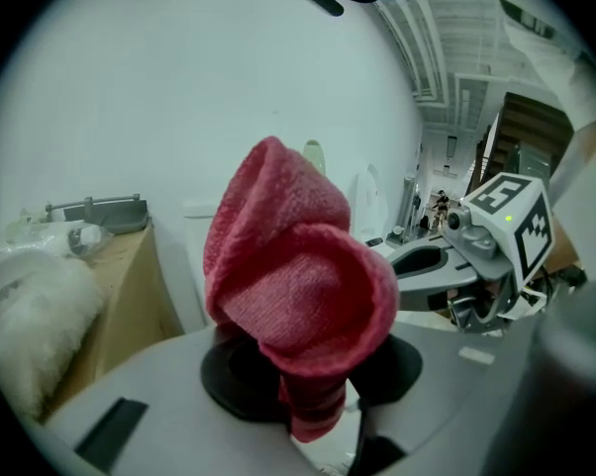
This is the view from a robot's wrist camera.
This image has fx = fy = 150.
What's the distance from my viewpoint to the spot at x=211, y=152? 0.417 m
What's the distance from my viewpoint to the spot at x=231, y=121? 0.412 m
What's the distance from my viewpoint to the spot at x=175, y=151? 0.346 m
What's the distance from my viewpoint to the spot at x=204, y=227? 0.287 m
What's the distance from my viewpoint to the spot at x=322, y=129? 0.663 m
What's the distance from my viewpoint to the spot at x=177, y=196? 0.395 m
